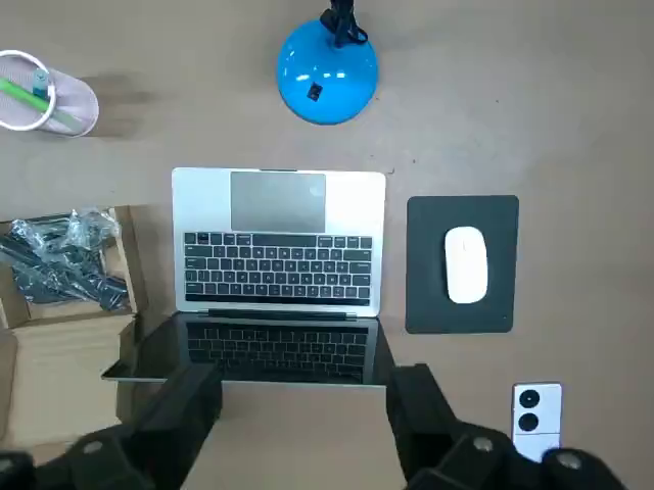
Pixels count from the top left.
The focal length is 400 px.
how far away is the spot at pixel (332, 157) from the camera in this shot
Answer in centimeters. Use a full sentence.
The spot at pixel (332, 157) has a depth from the camera of 56.3 centimeters.
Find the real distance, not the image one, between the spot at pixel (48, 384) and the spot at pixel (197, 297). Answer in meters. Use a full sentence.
Measured point to point, the spot at pixel (48, 384) and the spot at pixel (197, 297) are 0.230 meters apart.
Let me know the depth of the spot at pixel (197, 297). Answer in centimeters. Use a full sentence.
The distance between the lens and the spot at pixel (197, 297) is 58.8 centimeters.
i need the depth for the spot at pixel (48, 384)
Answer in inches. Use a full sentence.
From the lens, the spot at pixel (48, 384) is about 21.4 inches away.
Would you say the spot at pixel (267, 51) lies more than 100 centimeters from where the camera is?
no
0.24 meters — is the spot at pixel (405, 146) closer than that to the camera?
no
